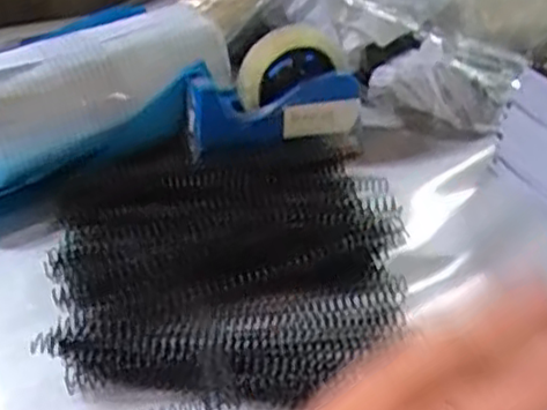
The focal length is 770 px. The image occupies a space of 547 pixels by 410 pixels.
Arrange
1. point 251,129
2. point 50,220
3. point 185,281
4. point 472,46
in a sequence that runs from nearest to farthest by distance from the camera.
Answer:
point 185,281, point 50,220, point 251,129, point 472,46

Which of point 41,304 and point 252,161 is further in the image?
point 252,161

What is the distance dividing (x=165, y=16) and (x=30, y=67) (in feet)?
0.432

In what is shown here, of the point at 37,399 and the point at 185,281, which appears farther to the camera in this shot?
the point at 185,281

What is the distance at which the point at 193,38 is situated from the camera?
695mm

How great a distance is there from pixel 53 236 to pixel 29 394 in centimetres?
16.2

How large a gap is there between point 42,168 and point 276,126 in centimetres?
20.8

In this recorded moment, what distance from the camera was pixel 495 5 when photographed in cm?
77.2

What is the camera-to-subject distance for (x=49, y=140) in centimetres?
66.0

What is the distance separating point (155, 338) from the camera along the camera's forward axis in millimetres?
497

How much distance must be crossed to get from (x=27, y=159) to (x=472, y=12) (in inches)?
17.73

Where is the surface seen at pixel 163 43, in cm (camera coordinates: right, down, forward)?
(-9.8, -14.4, 68.7)

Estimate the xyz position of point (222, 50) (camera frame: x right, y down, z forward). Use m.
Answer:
(-0.047, -0.142, 0.709)

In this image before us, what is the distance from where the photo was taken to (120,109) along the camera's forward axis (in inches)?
27.00

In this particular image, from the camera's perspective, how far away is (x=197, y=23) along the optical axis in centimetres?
69.5

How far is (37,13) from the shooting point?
1.049 m

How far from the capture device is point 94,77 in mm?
659

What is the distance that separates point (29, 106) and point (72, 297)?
0.608ft

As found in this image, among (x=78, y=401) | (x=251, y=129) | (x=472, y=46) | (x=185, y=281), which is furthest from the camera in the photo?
(x=472, y=46)

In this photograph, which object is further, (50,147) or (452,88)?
(452,88)

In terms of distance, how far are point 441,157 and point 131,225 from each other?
0.308 metres

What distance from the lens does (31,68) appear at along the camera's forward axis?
0.632m

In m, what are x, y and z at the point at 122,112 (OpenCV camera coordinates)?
(-0.135, -0.082, 0.687)
